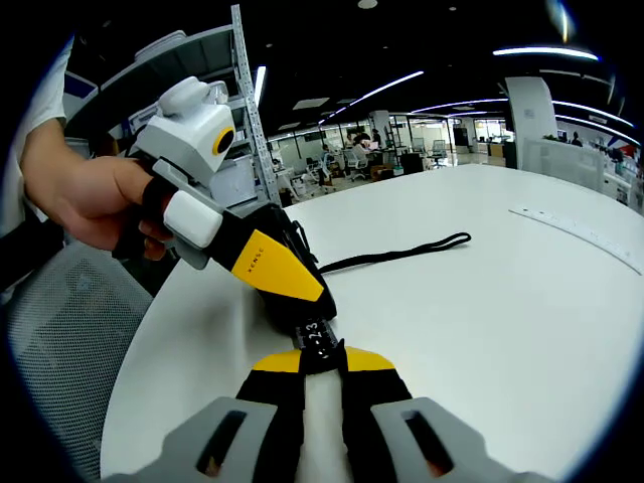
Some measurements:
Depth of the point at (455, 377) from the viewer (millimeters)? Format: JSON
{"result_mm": 86}
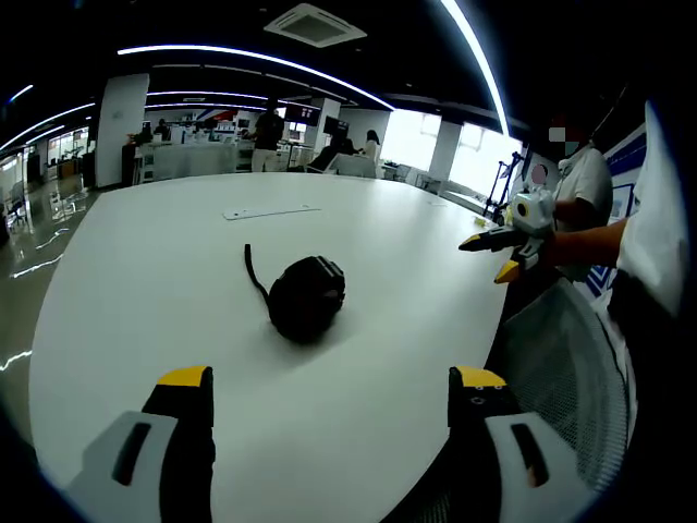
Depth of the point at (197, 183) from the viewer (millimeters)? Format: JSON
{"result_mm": 762}
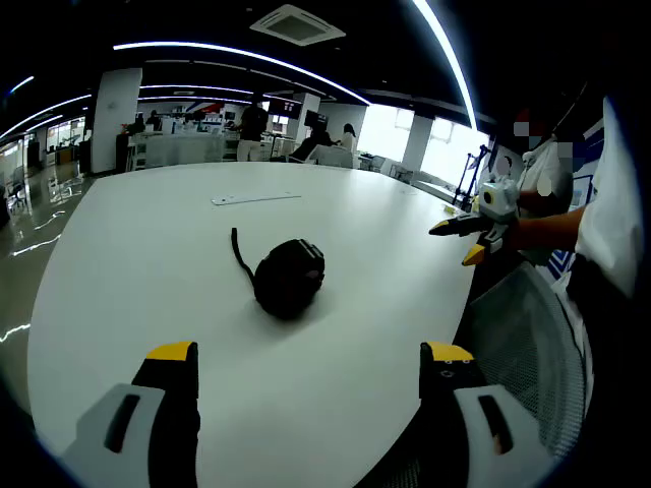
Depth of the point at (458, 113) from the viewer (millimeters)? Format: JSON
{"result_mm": 3956}
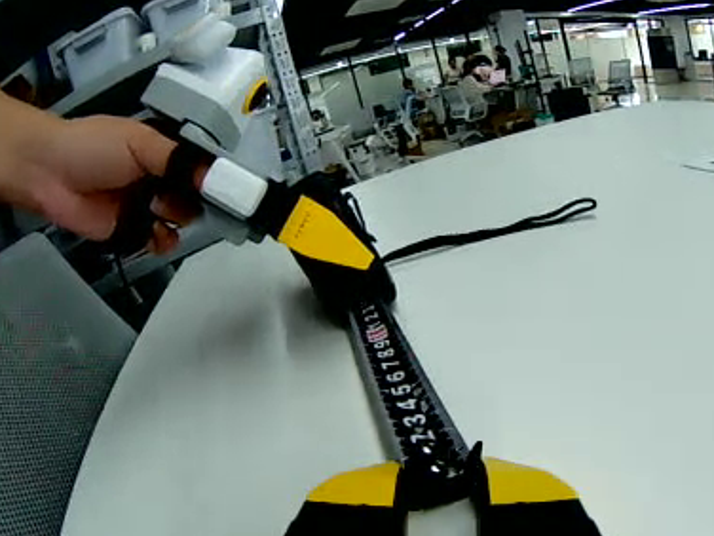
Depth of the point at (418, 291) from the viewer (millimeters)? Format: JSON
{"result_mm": 256}
